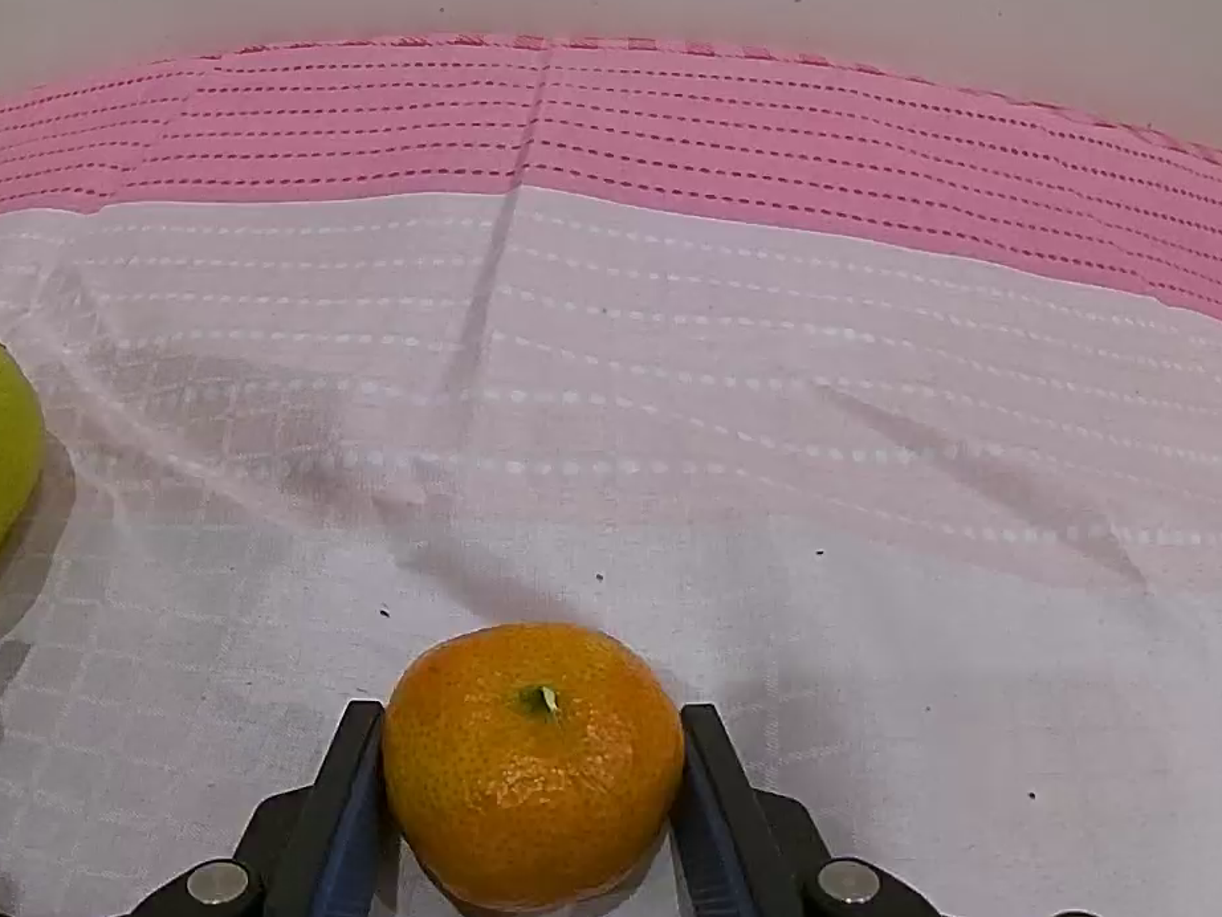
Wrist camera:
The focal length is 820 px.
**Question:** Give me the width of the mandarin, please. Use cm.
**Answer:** 3.9 centimeters.

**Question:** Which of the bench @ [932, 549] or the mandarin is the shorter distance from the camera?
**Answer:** The mandarin.

